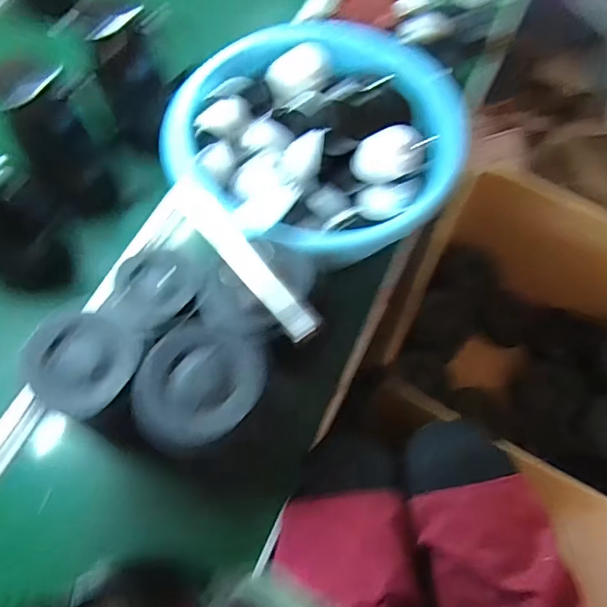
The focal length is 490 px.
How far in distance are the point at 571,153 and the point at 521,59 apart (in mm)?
709

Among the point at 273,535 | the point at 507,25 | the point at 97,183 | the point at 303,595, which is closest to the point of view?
the point at 303,595

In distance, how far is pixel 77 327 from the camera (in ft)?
1.69

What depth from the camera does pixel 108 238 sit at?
30.61 inches

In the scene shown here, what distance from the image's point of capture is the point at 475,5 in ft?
3.13

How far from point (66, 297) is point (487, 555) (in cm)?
65.8

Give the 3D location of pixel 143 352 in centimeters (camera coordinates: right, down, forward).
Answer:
(-16.4, 5.0, 50.4)

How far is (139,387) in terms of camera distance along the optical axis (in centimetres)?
47.5

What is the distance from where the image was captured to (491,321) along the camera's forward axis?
1.15 metres

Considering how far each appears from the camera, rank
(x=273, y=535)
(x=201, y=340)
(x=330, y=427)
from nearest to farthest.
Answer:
(x=201, y=340)
(x=273, y=535)
(x=330, y=427)

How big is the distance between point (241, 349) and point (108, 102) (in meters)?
0.45

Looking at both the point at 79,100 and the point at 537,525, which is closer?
the point at 537,525

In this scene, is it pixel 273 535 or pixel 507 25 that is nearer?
pixel 273 535

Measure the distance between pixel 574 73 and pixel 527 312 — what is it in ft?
2.08

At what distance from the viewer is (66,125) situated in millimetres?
676

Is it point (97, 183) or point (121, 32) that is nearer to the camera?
point (121, 32)

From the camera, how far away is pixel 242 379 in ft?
1.57

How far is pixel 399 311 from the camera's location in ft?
2.49

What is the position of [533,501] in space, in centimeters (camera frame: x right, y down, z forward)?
(25.5, 21.9, 54.6)

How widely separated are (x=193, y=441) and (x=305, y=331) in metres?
0.15

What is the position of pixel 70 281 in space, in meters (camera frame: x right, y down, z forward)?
(-0.354, -0.034, 0.751)

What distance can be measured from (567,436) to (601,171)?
131.8 centimetres

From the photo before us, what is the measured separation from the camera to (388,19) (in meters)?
0.85
